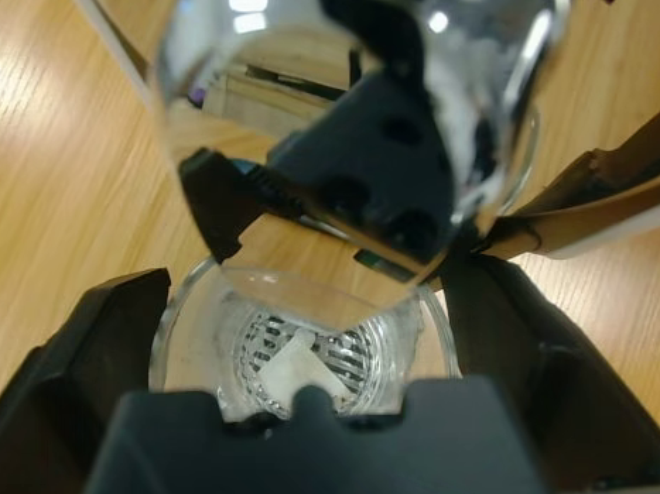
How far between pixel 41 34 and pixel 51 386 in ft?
0.788

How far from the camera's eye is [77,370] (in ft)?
0.243

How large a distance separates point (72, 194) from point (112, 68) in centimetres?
7.2

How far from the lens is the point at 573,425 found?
0.260 ft

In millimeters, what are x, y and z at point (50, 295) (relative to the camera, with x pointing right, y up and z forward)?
(-139, -24, 201)

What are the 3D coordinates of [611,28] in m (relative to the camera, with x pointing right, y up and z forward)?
(0.155, 0.119, 0.251)

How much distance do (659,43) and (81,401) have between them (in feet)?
1.054

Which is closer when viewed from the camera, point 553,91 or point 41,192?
point 41,192

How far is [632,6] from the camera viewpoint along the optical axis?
0.255m

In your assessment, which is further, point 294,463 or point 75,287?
point 75,287

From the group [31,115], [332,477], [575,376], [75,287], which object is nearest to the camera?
[332,477]

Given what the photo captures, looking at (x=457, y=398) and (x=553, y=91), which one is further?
(x=553, y=91)

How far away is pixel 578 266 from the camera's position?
218mm

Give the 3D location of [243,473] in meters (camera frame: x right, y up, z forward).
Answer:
(-0.010, -0.026, 0.044)

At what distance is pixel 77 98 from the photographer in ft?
0.742

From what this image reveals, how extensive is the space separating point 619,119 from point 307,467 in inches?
10.42

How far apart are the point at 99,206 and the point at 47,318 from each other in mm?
61

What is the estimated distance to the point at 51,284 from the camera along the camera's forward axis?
0.663 ft

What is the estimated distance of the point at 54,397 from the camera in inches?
2.81

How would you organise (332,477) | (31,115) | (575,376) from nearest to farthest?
(332,477)
(575,376)
(31,115)

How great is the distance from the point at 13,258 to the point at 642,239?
319mm

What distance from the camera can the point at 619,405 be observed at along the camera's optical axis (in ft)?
0.227

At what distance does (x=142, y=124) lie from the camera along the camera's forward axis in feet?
0.736
